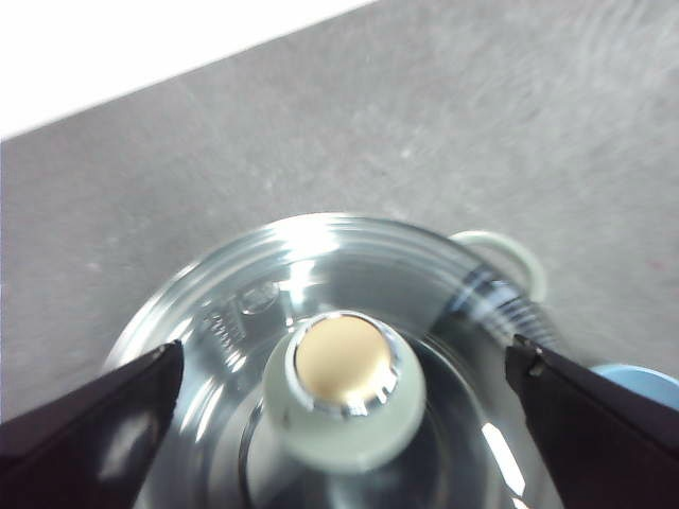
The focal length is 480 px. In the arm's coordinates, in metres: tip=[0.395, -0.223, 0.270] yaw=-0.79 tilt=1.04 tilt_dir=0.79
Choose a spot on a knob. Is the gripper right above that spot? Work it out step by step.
Knob: pixel (344, 388)
Going straight down, the gripper lands at: (350, 446)
Error right in the picture ≈ -0.002 m
Error up in the picture ≈ 0.013 m
Picture right, in the arm's axes = (cos(yaw), sin(yaw)) = (cos(-0.79), sin(-0.79)) = (0.704, -0.710)
Picture up, in the arm's axes = (-sin(yaw), cos(yaw)) = (0.710, 0.704)
Move = error right · picture right + error up · picture up = -0.002 · (0.704, -0.710) + 0.013 · (0.710, 0.704) = (0.008, 0.011) m
New position = tip + move = (0.395, -0.223) + (0.008, 0.011) = (0.403, -0.212) m
Length of the move = √(0.008² + 0.011²) = 0.014 m
Lined up (within 0.02 m)? 0.014 < 0.02, so yes
